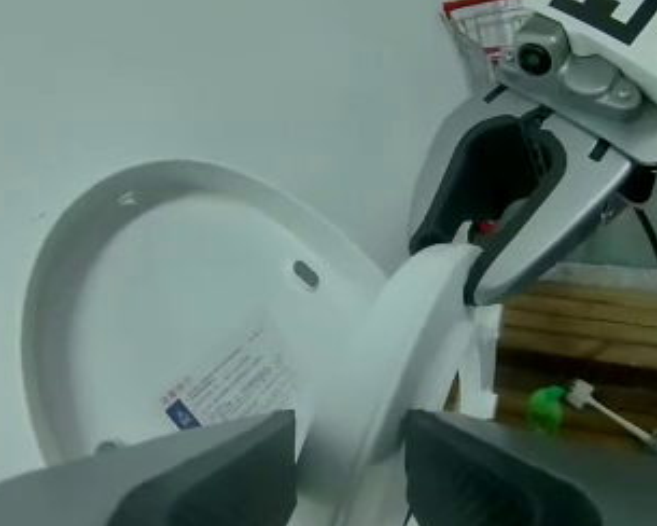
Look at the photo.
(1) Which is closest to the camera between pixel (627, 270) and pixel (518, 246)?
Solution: Pixel (518, 246).
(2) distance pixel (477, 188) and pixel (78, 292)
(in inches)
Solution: 11.6 inches.
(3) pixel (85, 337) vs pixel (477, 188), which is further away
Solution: Pixel (85, 337).
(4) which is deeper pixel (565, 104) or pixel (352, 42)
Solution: Pixel (352, 42).
